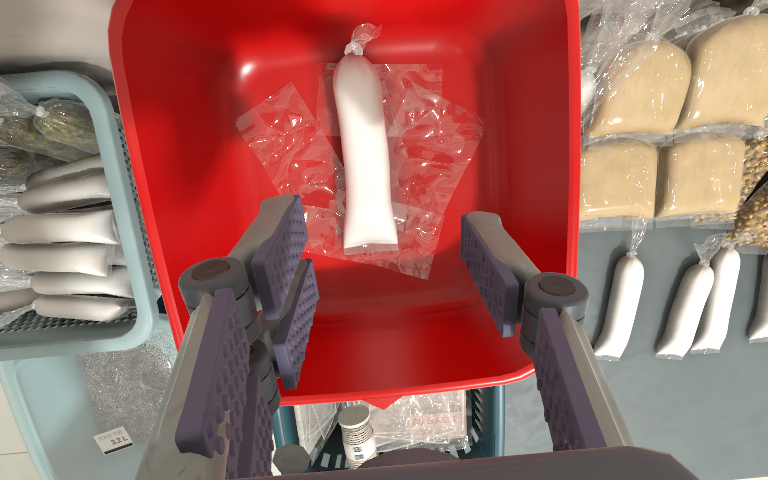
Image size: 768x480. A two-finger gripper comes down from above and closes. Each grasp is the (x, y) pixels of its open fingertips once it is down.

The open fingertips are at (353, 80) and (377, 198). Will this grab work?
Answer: No

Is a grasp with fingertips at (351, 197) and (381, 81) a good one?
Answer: No

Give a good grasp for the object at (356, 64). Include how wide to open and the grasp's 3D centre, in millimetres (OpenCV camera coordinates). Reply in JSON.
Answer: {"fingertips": [[325, 158], [407, 155]], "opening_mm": 49, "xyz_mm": [-10, -49, 231]}

